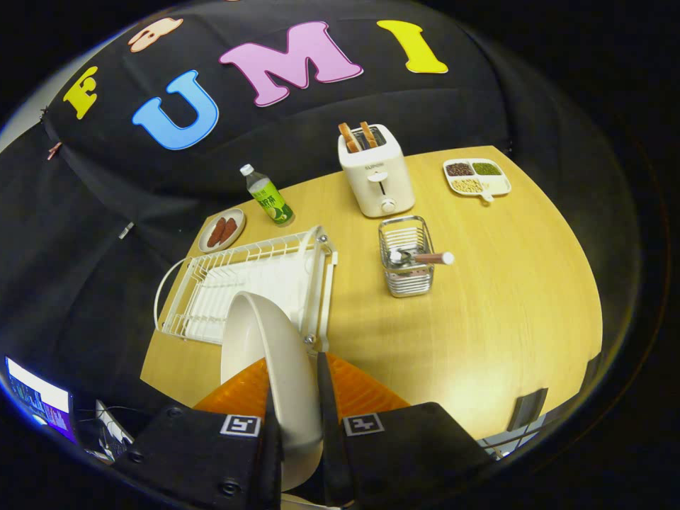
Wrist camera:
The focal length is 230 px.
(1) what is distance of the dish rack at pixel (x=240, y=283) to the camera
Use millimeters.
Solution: 514mm.
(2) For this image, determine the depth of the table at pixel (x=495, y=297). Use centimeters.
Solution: 30.5cm.
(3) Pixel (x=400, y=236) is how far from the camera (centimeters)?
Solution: 38.4cm.
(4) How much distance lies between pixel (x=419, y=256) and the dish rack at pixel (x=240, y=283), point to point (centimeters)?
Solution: 41.4cm.
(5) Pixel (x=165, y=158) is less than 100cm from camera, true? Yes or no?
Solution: Yes.
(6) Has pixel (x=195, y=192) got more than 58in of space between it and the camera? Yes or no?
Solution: No.
